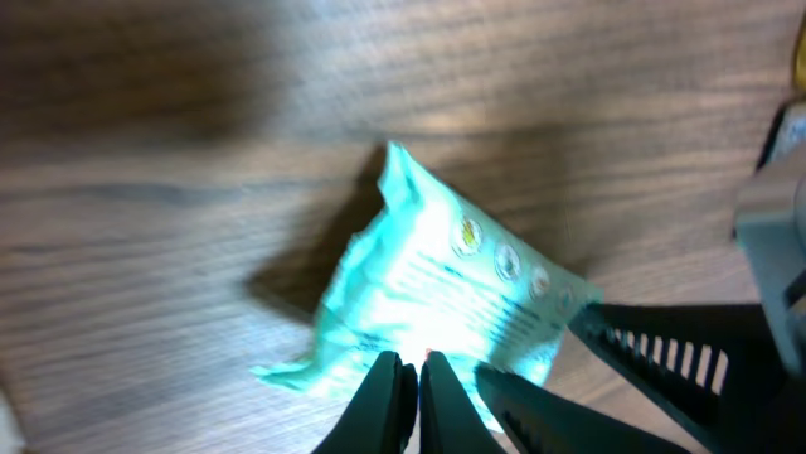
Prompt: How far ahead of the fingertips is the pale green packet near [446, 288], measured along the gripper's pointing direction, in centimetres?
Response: 3.2

